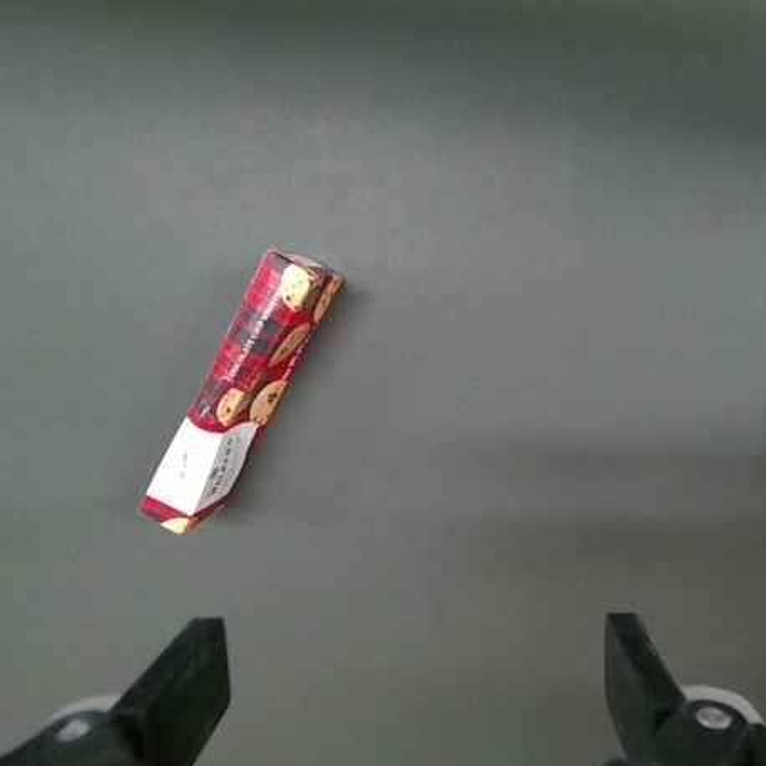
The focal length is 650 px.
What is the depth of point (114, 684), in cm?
60.7
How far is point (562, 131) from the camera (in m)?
0.51
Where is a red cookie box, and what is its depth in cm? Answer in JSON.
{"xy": [243, 387], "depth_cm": 47.3}
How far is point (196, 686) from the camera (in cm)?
12.4
